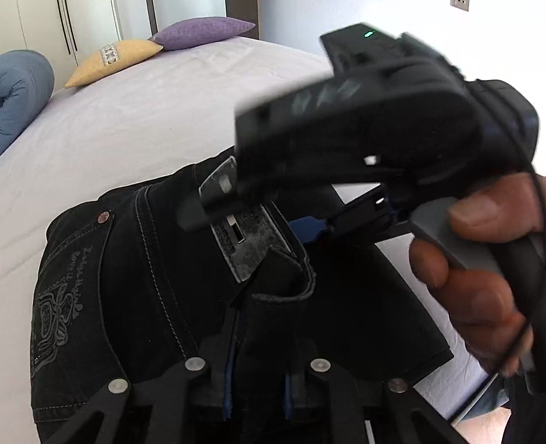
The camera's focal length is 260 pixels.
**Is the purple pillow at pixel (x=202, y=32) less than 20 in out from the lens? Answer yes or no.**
no

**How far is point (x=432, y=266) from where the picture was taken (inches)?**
Looks like 3.3 in.

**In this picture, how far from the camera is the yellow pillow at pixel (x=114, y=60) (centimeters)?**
73.2 cm from the camera.

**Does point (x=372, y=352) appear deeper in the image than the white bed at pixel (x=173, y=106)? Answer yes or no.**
no

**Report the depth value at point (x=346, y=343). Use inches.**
5.4 in or so.

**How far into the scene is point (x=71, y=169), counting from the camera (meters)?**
0.303 m or so.

